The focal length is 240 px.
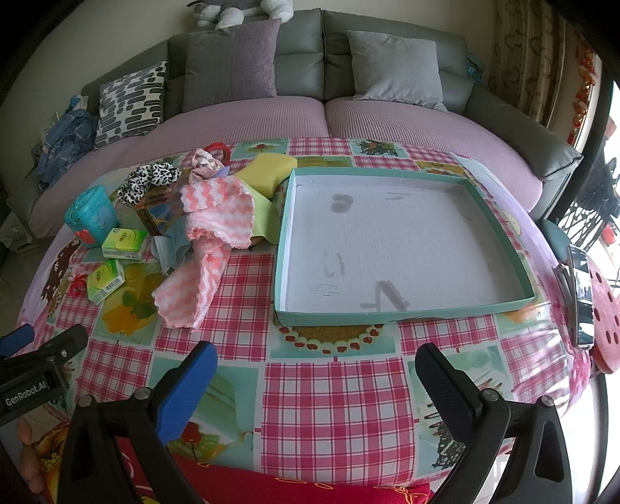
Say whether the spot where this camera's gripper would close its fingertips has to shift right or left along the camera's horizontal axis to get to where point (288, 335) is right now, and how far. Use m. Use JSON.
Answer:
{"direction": "left", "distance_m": 0.024}

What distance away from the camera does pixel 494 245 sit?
260 millimetres

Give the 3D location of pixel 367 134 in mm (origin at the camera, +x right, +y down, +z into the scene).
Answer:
(135, -351, 520)

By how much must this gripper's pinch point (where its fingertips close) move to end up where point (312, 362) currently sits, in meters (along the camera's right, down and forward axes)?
(-0.002, 0.041, 0.067)

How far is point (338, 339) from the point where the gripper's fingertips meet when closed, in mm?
87

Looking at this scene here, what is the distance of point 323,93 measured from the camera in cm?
83.3

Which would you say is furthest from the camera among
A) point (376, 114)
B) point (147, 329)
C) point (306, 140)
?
point (376, 114)

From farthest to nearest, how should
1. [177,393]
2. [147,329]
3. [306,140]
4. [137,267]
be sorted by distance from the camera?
[306,140]
[137,267]
[147,329]
[177,393]

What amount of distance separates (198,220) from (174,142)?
54.2cm

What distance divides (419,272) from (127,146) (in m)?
1.111

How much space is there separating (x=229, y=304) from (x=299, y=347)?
0.085m

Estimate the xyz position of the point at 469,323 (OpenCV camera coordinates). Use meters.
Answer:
(0.166, 0.053, 0.212)

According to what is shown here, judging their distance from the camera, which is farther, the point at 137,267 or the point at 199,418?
the point at 137,267

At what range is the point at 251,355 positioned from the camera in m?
0.201

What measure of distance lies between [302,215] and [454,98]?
1.137 metres

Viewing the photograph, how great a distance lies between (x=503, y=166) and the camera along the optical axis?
1.706ft

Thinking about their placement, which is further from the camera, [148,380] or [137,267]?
[137,267]

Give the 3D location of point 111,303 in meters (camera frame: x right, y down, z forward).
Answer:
(-0.267, 0.040, 0.227)

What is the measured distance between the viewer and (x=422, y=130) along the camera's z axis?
1.774 feet

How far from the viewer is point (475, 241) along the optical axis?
272mm

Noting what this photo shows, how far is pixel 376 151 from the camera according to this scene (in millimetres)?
429

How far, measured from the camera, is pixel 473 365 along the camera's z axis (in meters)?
0.184

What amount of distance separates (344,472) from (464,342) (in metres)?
0.166

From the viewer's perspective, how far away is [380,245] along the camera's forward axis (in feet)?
0.886

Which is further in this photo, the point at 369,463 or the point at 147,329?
the point at 147,329

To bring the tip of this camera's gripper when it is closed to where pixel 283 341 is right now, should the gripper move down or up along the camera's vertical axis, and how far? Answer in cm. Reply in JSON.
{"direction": "down", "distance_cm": 2.5}

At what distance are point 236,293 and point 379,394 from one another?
17.0cm
